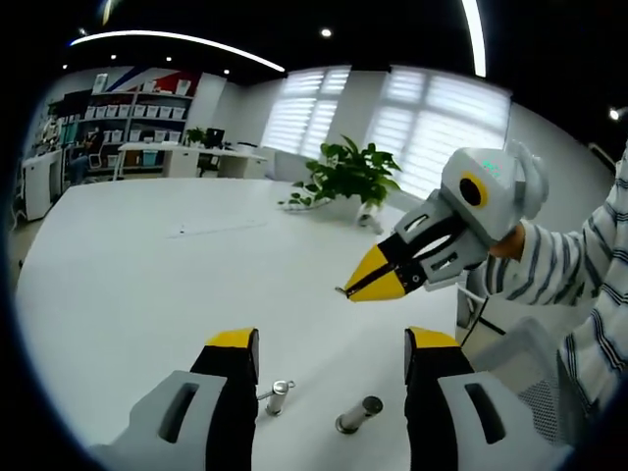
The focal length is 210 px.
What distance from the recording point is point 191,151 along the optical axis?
81.03 inches

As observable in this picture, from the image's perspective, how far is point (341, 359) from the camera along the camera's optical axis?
0.248 metres

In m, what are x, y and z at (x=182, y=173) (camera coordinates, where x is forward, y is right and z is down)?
(2.088, -1.876, -0.863)

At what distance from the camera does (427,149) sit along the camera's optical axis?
2.104 m

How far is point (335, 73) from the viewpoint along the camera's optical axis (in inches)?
106.10

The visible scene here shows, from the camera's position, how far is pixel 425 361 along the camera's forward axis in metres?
0.069

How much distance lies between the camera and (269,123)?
3651 millimetres

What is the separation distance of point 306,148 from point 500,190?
11.262 feet

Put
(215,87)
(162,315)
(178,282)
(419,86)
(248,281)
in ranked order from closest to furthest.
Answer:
1. (162,315)
2. (178,282)
3. (248,281)
4. (419,86)
5. (215,87)

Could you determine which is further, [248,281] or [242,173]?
[242,173]

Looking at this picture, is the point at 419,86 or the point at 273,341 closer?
the point at 273,341

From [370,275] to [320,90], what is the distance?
12.377ft

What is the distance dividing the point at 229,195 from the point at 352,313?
2.140 feet

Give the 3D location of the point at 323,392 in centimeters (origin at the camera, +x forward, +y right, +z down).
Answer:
(19.3, -0.6, 17.5)

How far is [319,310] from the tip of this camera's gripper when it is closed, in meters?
0.223

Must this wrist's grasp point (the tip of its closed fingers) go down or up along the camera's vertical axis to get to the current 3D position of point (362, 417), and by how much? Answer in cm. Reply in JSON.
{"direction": "down", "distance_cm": 9.4}

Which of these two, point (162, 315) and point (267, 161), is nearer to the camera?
point (162, 315)

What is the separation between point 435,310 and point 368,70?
3.339 m

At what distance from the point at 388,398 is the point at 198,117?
546.8 centimetres

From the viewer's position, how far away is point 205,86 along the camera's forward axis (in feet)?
10.601

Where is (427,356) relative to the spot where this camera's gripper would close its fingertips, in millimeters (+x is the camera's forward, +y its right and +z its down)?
(-44, 39, -9)

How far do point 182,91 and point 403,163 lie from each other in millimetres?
4725

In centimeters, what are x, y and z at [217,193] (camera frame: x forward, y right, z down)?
(71.6, -43.2, -18.2)

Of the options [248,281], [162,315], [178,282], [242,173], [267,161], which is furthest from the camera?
[267,161]

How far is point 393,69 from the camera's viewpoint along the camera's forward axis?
2.112 m

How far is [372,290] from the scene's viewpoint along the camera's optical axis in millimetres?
167

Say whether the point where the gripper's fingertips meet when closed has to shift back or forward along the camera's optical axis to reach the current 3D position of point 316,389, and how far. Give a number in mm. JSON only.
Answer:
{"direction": "forward", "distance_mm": 80}
